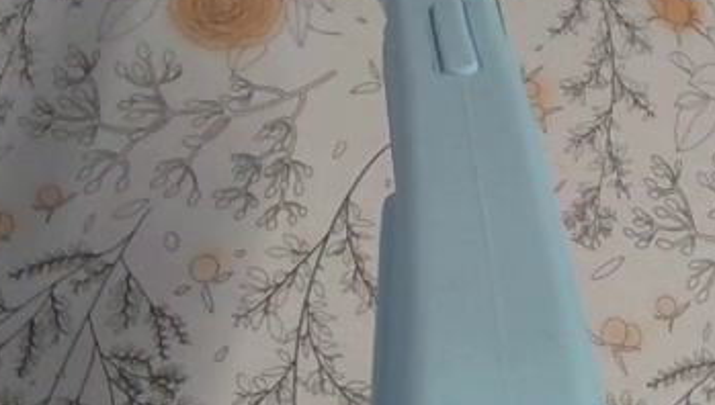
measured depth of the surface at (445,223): 0.07 m
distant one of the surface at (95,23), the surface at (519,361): the surface at (95,23)
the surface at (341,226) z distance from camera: 0.29 m
